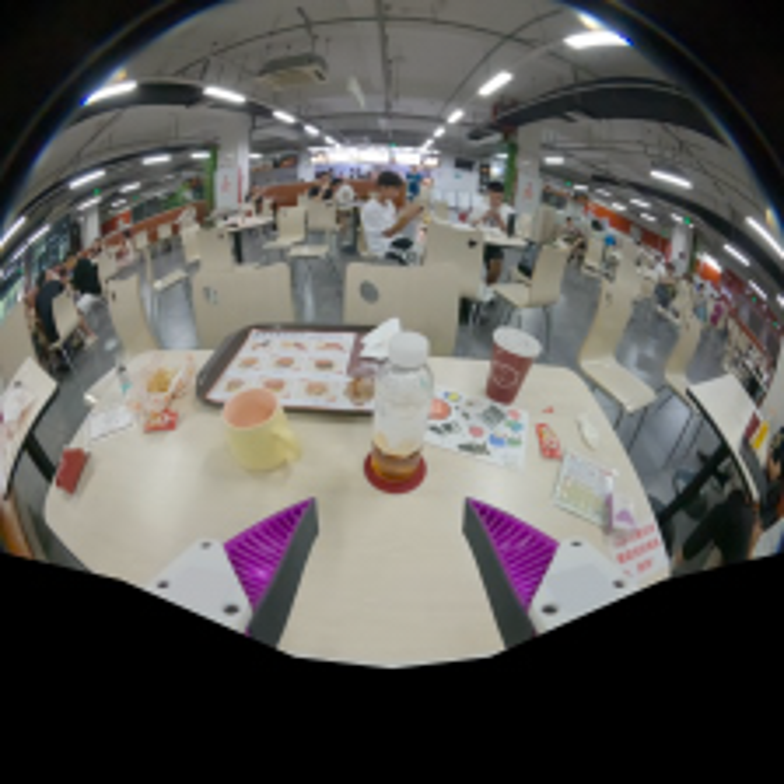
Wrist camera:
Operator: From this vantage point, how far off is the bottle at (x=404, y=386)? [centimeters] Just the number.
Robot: 31.3
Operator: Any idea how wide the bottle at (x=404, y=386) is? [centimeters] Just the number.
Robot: 5.8
